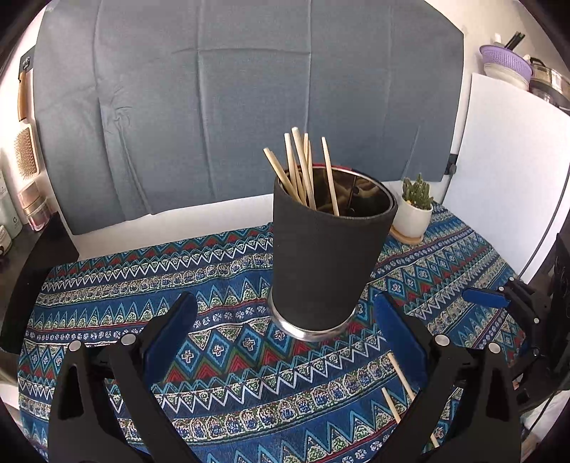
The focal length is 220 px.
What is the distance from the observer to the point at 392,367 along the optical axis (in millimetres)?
196

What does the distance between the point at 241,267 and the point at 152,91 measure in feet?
1.109

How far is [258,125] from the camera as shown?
0.379 metres

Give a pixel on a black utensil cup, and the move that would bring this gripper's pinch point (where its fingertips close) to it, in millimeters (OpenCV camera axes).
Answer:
(328, 256), offset (33, -16, 29)

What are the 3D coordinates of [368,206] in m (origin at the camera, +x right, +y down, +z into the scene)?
(0.086, -0.027, 0.212)

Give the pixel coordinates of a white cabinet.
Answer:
(506, 178)

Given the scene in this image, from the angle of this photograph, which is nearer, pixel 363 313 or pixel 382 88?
pixel 363 313

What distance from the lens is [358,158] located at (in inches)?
19.60

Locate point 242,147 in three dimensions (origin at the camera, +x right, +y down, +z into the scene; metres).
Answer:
(-0.081, -0.163, 0.395)

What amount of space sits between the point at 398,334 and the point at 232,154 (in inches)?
15.83

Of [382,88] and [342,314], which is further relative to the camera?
[382,88]

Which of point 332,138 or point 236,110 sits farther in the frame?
point 332,138

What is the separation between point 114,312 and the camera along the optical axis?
0.224m

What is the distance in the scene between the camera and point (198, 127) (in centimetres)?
34.1

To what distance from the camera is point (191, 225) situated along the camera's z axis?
455mm

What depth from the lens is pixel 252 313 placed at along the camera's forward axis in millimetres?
255

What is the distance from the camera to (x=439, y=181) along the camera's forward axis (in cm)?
66.2

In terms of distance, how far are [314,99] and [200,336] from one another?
44.4 cm

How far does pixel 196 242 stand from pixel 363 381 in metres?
0.323
